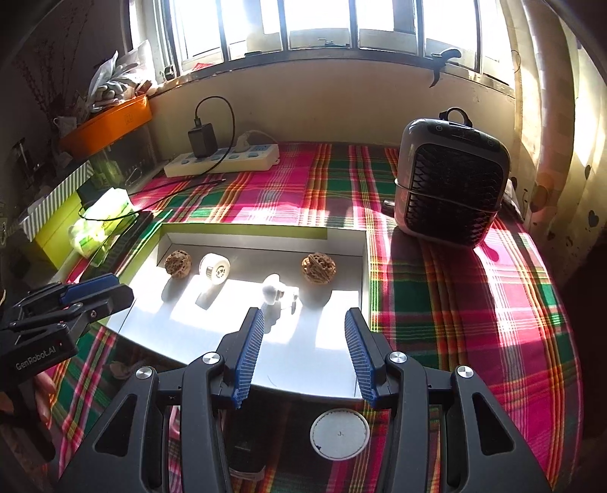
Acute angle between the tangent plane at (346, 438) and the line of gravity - 88°
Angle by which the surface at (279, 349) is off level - 1°
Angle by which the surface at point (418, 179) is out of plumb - 5°
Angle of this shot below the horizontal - 44°
